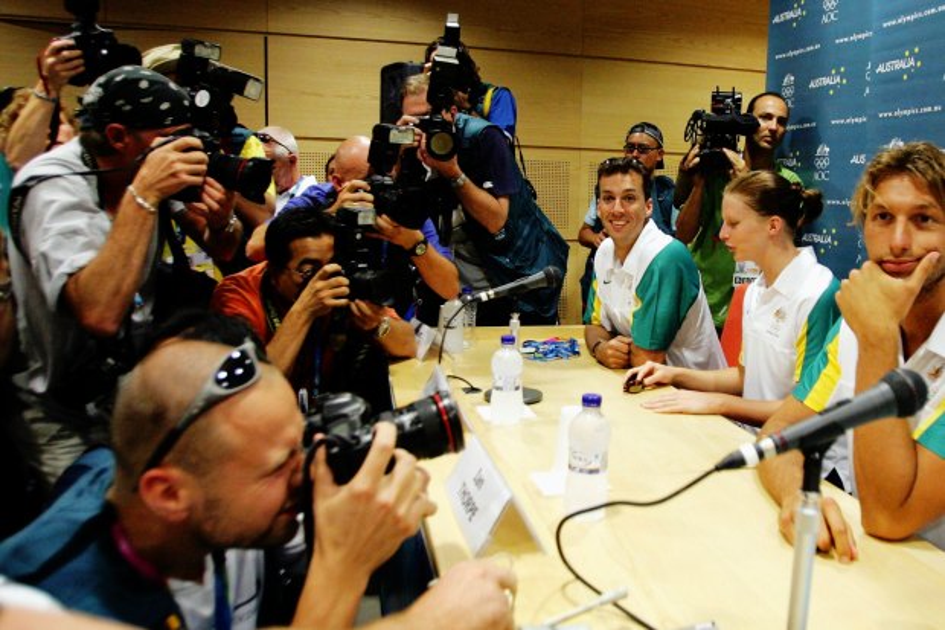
[INFO] width of the plastic water bottle at (587, 458): 0.06 m
[INFO] real length of the plastic water bottle at (587, 458): 0.18 m
[INFO] the plastic water bottle at (587, 458) camera depth: 1.48 m
